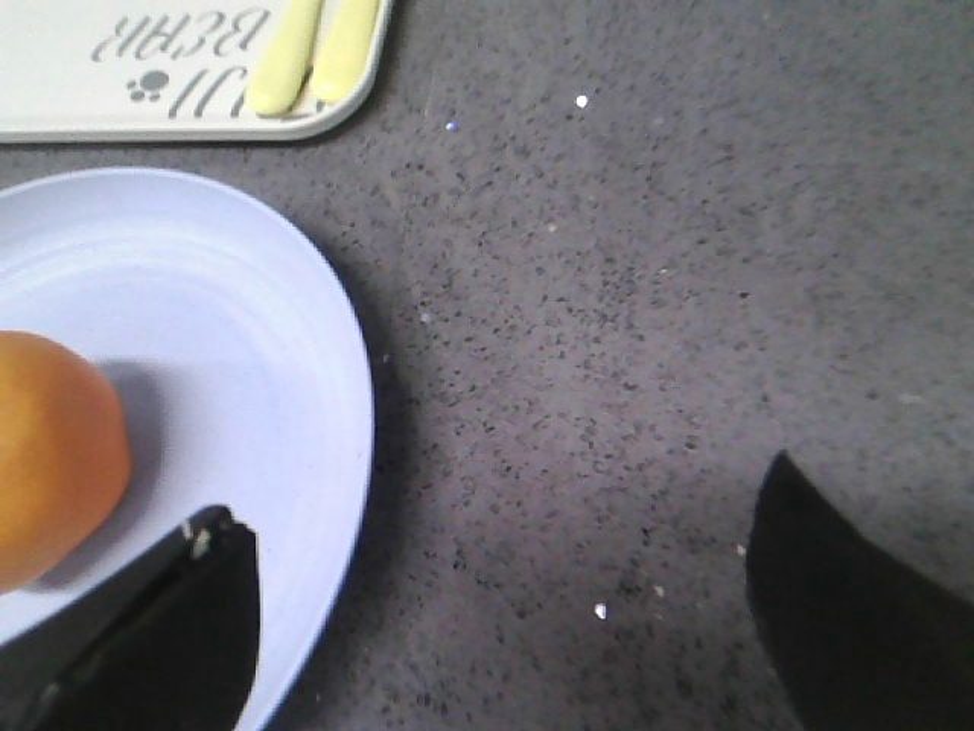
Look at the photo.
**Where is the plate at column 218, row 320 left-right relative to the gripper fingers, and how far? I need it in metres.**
left 0.097

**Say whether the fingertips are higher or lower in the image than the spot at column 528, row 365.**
lower

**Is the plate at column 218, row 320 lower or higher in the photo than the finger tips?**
higher

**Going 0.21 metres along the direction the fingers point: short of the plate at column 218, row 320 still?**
no

